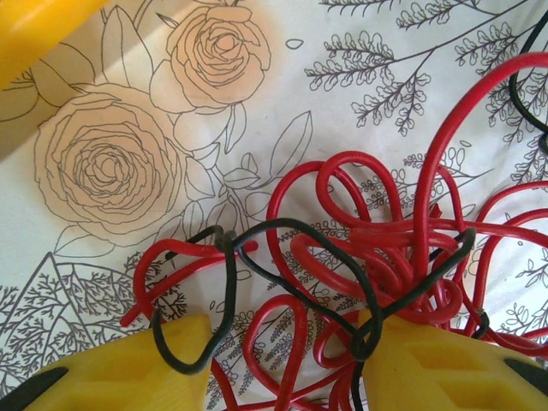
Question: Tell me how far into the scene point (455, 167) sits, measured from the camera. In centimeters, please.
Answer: 9.9

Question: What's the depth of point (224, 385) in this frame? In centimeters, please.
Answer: 9.9

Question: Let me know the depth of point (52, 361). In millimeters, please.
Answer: 93

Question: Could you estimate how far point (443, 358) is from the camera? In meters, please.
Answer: 0.071

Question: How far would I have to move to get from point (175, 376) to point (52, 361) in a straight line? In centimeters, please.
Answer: 5.3

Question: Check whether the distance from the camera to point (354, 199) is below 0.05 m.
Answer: No.

